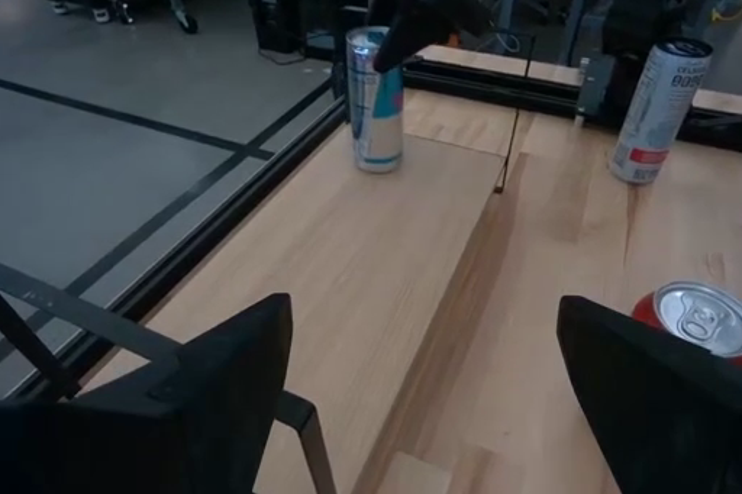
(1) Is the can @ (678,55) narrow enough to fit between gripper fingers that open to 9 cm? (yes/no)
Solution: Yes.
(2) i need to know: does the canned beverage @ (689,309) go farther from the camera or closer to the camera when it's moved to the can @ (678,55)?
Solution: Farther.
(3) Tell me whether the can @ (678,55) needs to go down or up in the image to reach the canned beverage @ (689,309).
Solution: Down.
